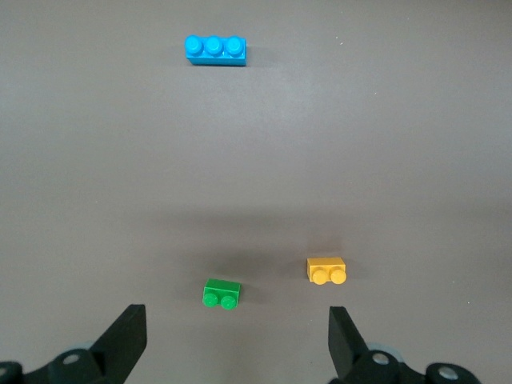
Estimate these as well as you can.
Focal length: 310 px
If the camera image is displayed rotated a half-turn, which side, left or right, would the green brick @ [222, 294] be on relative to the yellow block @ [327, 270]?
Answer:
right
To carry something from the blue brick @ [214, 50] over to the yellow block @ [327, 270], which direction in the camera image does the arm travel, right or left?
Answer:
right
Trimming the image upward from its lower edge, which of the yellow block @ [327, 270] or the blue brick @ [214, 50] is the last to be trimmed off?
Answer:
the blue brick
